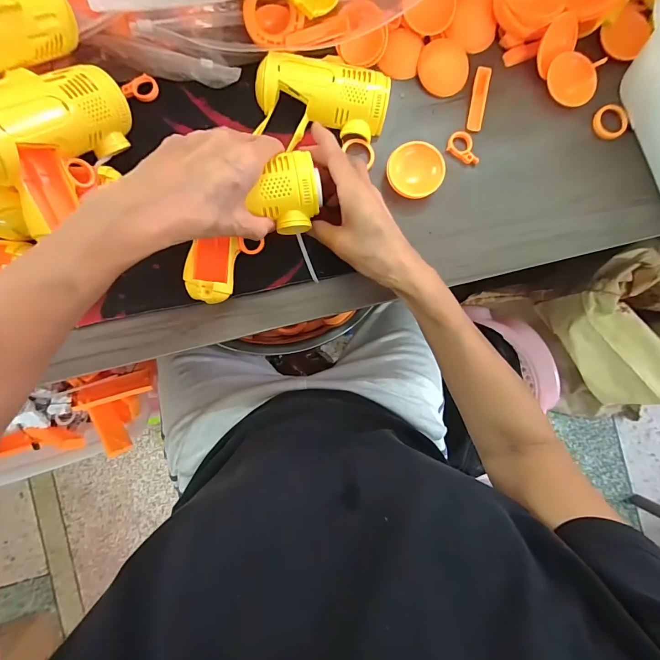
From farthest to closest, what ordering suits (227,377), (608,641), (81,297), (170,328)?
1. (227,377)
2. (170,328)
3. (81,297)
4. (608,641)

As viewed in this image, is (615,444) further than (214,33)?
Yes

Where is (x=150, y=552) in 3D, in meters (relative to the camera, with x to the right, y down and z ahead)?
(-0.110, 0.137, 0.222)

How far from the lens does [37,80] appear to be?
0.283m

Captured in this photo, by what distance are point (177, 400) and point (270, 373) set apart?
13.3 cm

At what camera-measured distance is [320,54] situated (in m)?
0.367

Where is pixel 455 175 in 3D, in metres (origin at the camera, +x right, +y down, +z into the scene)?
(0.133, -0.164, 0.383)

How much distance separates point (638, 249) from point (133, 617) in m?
0.818

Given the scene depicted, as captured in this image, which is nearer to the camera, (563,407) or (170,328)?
(170,328)

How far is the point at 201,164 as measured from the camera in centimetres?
24.6

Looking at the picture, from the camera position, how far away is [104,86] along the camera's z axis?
12.20 inches

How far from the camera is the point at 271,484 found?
24.6 centimetres

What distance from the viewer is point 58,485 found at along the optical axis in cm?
98.4

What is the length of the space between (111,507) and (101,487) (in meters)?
0.062

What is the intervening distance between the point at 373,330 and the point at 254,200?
0.310 meters

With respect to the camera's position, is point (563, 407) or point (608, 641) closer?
point (608, 641)

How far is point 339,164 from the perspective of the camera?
1.005ft

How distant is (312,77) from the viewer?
1.128 ft

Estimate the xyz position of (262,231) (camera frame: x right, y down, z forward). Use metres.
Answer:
(-0.058, -0.085, 0.311)

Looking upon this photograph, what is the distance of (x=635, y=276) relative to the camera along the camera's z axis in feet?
2.367

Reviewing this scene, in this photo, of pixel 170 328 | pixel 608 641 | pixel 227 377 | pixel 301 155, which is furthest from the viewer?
pixel 227 377

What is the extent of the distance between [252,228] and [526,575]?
292mm

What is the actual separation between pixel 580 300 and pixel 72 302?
711mm
